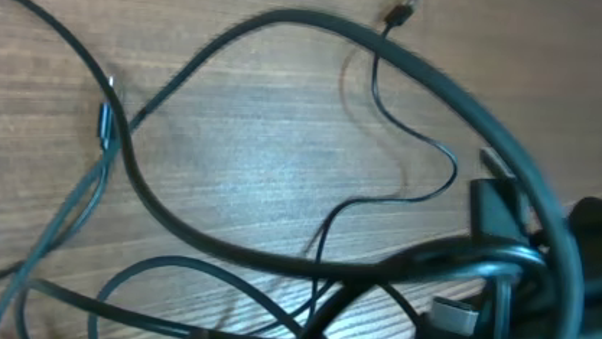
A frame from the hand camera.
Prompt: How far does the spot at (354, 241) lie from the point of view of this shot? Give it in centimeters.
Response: 34.0

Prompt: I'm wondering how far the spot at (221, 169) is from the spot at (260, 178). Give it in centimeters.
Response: 2.8

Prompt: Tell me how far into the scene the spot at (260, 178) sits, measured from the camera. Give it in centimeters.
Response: 28.5

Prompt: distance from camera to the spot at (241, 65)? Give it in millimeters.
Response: 273

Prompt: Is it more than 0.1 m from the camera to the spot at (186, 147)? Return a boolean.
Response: true

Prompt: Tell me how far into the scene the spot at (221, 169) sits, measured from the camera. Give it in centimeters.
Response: 26.8

